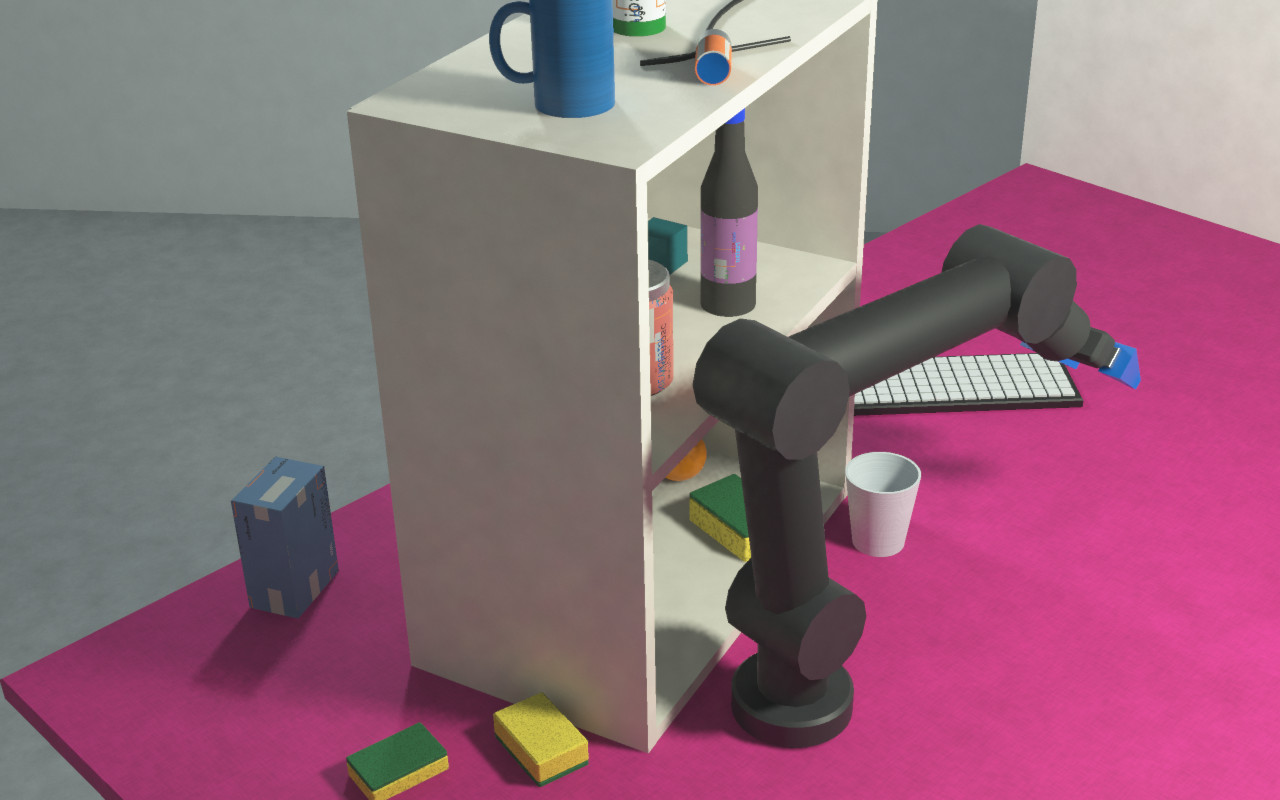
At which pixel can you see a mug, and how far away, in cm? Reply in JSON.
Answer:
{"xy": [564, 55], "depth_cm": 141.6}

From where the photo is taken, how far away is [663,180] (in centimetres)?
195.9

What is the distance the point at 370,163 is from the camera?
148.3 cm

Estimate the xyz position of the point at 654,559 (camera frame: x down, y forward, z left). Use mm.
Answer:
(185, 1924, -17)

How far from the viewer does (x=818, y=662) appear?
162.8 centimetres

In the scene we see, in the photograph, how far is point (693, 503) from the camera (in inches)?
77.41

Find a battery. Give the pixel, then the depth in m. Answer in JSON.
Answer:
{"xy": [713, 57], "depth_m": 1.493}

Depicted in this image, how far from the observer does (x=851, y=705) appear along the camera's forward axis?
1695 millimetres

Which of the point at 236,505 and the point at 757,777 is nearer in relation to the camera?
the point at 757,777

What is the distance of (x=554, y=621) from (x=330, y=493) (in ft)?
6.668

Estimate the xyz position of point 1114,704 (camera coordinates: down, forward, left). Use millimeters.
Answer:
(317, 1723, -494)

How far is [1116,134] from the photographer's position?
2.781 metres

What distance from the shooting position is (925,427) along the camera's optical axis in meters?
2.191

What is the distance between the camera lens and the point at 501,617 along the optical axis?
5.532 feet

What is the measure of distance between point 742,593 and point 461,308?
0.407m

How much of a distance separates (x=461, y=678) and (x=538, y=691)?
0.100 m

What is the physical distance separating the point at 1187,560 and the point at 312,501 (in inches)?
39.83

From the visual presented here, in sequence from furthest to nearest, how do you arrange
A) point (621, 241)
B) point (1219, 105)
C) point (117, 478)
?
point (117, 478), point (1219, 105), point (621, 241)

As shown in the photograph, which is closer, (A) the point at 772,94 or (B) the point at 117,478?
(A) the point at 772,94
